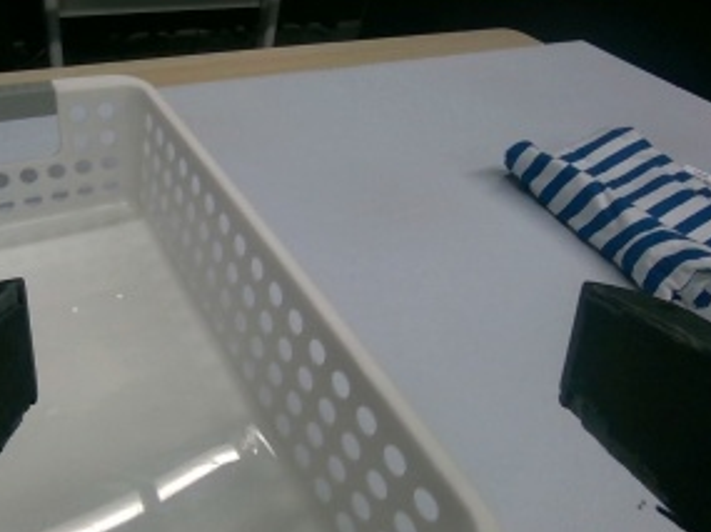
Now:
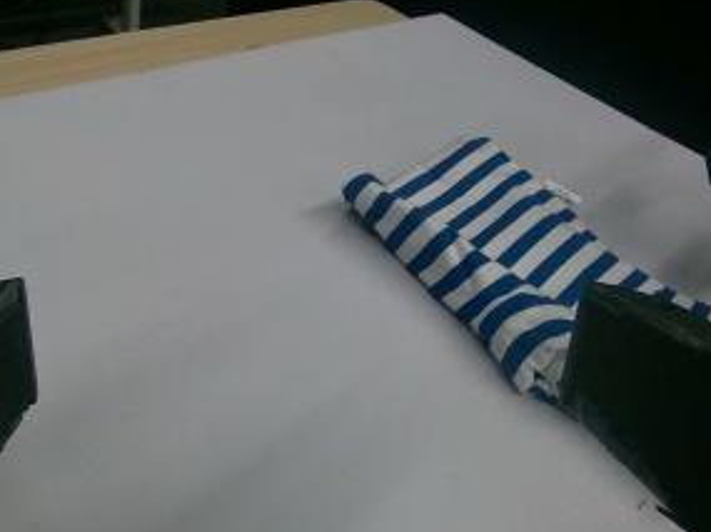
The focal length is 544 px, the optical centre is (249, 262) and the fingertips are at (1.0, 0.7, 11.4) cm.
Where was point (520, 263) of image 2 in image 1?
[663, 218]
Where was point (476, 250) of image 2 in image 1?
[622, 198]
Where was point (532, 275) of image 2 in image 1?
[676, 228]
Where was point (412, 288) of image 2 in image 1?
[562, 231]
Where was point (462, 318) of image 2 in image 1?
[606, 255]
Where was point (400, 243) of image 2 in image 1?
[553, 196]
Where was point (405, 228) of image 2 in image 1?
[559, 182]
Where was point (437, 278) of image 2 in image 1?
[586, 221]
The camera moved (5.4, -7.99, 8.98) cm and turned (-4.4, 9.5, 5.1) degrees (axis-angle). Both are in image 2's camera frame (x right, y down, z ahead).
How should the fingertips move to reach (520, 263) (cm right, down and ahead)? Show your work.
In image 1: (663, 218)
Lens distortion: small
Corrected for the turn = (663, 218) rotated by (4.4, -9.5, -5.1) degrees = (532, 152)
Parallax in y = 152 - 263 = -111 px
Pixels from centre = 152 - 262 = -110 px
Depth = (focal length * move down - pixels from centre * move ahead) / parallax = (544 * (-7.99) - (-110) * 8.98) / (-111) = (-4346.56 - (-987.8)) / (-111) = -3358.76 / (-111) = 30.3 cm
Right of the camera = (x - centre x) * depth / focal length = (520 - 249) * 30.3 / 544 = 15.1 cm
Down from the camera = (y - centre y) * depth / focal length = (263 - 262) * 30.3 / 544 = 0.1 cm
From the fingertips = (right, down, depth) - fingertips = (15.1, 0.1, 30.3) - (1.0, 0.7, 11.4) = (14.1, -0.6, 18.9) cm
If I closed now, would that point be between the fingertips? no
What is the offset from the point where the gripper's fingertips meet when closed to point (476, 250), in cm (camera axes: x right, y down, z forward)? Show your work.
In image 1: (622, 198)
Lens distortion: small
Corrected for the turn = (622, 198) rotated by (4.4, -9.5, -5.1) degrees = (498, 136)
Parallax in y = 136 - 250 = -114 px
Pixels from centre = 136 - 262 = -126 px
Depth = (focal length * move down - pixels from centre * move ahead) / parallax = (544 * (-7.99) - (-126) * 8.98) / (-114) = (-4346.56 - (-1131.48)) / (-114) = -3215.08 / (-114) = 28.2 cm
Right of the camera = (x - centre x) * depth / focal length = (476 - 249) * 28.2 / 544 = 11.8 cm
Down from the camera = (y - centre y) * depth / focal length = (250 - 262) * 28.2 / 544 = -0.6 cm
From the fingertips = (right, down, depth) - fingertips = (11.8, -0.6, 28.2) - (1.0, 0.7, 11.4) = (10.8, -1.3, 16.8) cm
If I closed now, would that point be between the fingertips? no
